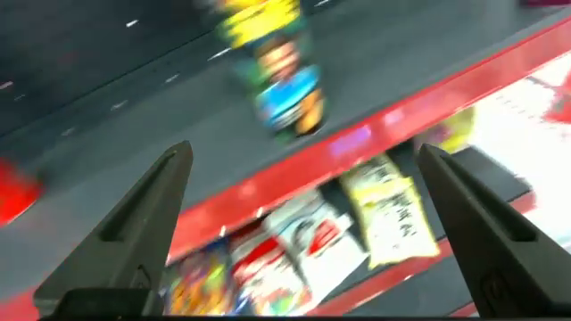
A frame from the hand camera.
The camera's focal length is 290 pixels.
How far is the green-blue can located at (285, 80) from me, looking through this camera?
Answer: It's roughly 0.256 metres from the lens.
So how far away from us is the surface at (218, 31) in this picture?
Answer: Roughly 0.491 metres.
Out of the surface at (375, 76) and the surface at (484, 263), which is closer in?
Answer: The surface at (484, 263) is nearer the lens.
At what distance from the camera does the surface at (43, 93) appear?
Answer: It's roughly 0.463 metres from the lens.
